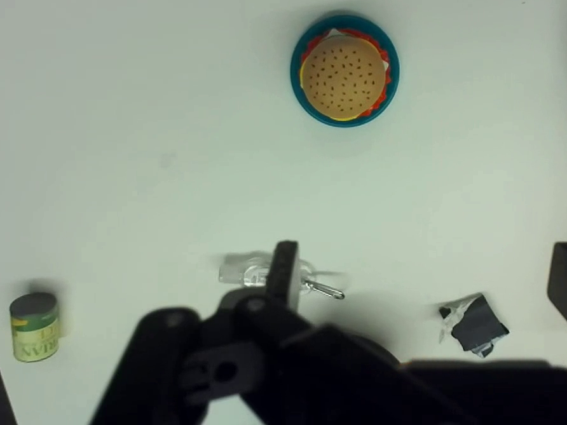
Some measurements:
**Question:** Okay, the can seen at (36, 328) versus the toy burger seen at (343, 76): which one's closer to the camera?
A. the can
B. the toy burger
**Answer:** B

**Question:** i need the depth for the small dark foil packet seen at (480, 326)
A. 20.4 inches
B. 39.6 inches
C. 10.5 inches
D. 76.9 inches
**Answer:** A

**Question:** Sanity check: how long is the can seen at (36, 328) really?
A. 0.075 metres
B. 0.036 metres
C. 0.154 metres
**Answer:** A

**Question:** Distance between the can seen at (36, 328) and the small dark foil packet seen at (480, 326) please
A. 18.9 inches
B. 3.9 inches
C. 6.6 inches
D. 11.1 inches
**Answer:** A

